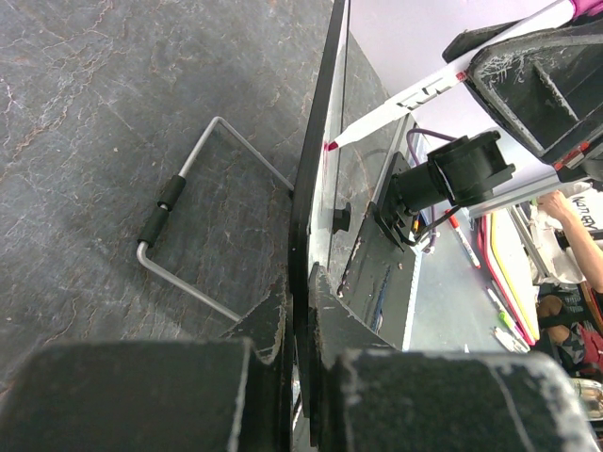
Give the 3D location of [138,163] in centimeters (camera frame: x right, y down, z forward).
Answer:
(-11.4, -4.3, 24.8)

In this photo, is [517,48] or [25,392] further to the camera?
[517,48]

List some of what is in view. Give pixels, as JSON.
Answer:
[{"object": "whiteboard", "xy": [318, 189]}]

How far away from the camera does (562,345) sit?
343.1 cm

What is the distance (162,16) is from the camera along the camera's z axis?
314 mm

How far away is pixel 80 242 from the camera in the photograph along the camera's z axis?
0.203 metres

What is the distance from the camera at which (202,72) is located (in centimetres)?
32.8

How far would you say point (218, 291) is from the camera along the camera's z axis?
0.261m

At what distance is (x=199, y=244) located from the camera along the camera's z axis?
262mm

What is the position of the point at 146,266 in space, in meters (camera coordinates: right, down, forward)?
(-0.099, 0.025, 0.226)

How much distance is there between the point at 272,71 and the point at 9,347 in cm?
35.9

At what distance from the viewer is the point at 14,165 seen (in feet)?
0.628

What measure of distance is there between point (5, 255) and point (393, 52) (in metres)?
0.710

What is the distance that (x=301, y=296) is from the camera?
0.110 m

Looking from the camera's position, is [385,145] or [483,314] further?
[483,314]

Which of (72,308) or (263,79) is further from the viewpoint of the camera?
(263,79)

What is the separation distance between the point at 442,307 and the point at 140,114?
0.481 m

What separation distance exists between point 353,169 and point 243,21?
220 mm
